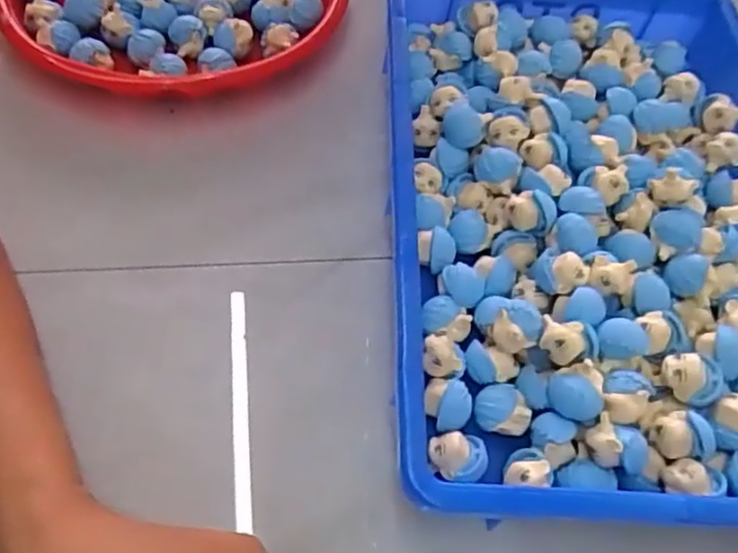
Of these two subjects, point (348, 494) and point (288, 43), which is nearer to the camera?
point (348, 494)

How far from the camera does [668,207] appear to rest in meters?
0.408

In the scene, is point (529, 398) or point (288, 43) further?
point (288, 43)

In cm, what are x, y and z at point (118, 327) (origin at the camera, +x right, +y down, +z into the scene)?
(-14.4, 2.9, 38.9)

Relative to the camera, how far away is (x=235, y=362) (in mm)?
380

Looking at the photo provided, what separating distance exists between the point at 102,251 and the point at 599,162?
0.305 metres

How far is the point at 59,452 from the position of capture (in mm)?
277

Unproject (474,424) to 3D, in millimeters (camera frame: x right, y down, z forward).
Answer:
(54, 76, 365)

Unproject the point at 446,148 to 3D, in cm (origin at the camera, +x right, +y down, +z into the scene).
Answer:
(4.9, -8.2, 44.1)

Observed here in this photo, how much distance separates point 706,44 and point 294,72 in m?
0.296

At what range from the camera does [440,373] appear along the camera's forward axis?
36.9 centimetres

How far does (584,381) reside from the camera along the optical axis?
0.352 meters

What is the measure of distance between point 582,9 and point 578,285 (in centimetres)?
23.3

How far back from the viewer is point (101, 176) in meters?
0.439

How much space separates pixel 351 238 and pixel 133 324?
0.140 meters

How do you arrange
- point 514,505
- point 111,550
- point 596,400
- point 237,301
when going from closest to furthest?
point 111,550, point 514,505, point 596,400, point 237,301

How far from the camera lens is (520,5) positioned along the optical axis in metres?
0.495

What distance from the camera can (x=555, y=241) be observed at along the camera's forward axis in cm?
40.1

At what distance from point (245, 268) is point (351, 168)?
0.103m

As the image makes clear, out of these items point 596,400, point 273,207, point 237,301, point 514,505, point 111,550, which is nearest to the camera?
point 111,550

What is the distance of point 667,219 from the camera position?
40.8cm

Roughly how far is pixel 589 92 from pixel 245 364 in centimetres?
27.9

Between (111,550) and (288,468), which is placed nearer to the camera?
(111,550)
